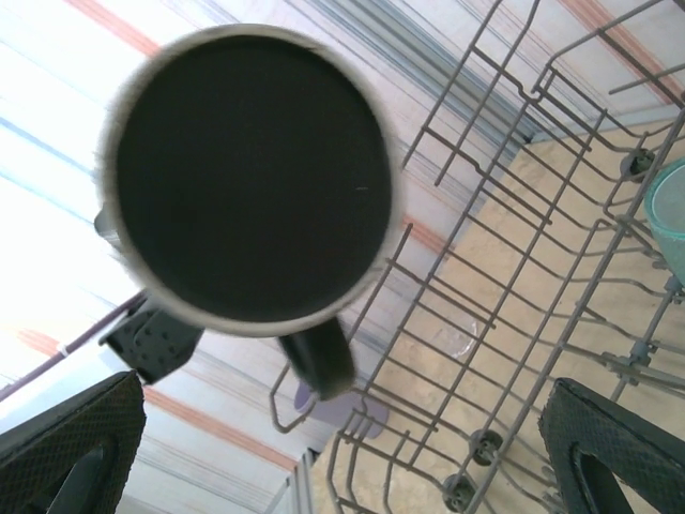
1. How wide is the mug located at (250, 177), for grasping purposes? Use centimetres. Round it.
8 cm
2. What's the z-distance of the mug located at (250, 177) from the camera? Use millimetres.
108 mm
